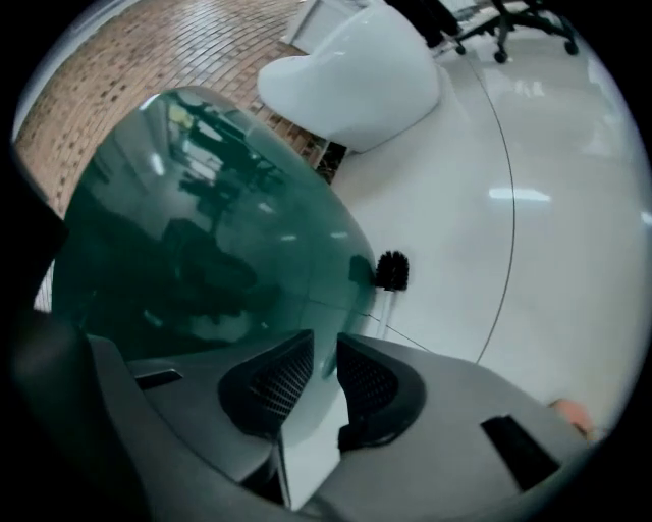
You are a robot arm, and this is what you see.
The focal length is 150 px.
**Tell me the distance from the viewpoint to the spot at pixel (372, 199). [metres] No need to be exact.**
The depth is 0.52 metres.

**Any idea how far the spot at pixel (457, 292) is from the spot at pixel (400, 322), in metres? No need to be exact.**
About 0.13 metres apart.

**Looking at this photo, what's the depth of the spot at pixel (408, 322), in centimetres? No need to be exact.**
It's about 28 centimetres away.

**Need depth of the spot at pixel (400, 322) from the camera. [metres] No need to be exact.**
I'd estimate 0.30 metres.

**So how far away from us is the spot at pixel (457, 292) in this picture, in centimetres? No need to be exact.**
23 centimetres.

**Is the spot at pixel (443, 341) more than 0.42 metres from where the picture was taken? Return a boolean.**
false

